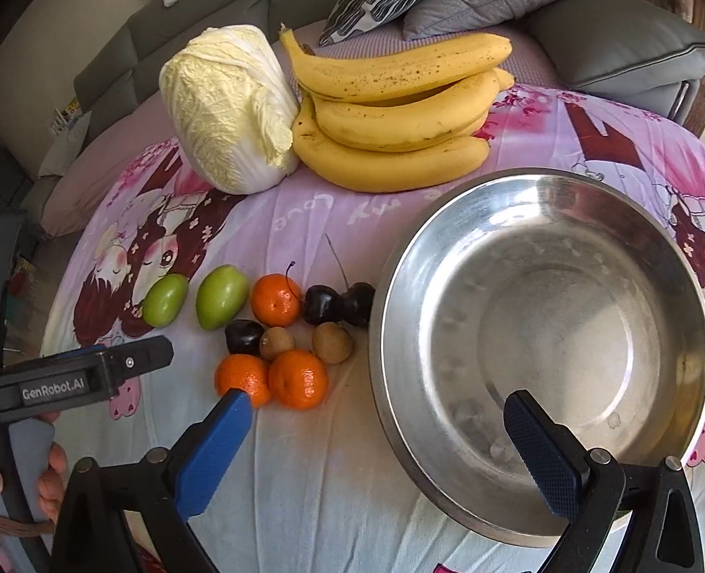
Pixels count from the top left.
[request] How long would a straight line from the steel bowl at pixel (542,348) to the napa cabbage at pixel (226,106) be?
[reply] 269mm
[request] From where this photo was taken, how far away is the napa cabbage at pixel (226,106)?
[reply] 178mm
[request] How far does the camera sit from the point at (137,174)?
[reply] 432mm
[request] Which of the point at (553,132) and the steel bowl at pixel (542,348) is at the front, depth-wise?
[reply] The steel bowl at pixel (542,348)
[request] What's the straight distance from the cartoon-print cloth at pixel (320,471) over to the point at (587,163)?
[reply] 334mm
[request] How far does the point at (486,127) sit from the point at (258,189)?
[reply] 236mm
